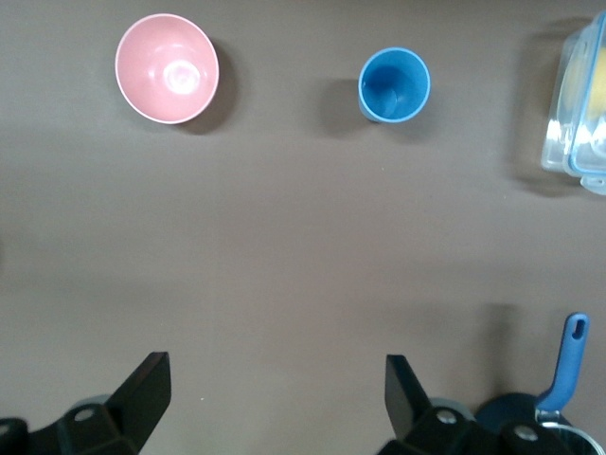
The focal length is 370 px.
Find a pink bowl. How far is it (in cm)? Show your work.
Location: (167, 63)
Opposite edges: (115, 69), (218, 69)
Size in pixels = 218 - 115 = 103 px
Physical size ≈ 13.7 cm
Distance = focal length × physical size / size in pixels = 370 × 13.7 / 103 = 49.2 cm
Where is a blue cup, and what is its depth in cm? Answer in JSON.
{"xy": [394, 82], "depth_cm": 50.4}
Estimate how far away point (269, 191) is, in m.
0.555
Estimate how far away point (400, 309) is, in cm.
58.1
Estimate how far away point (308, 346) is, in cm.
59.3
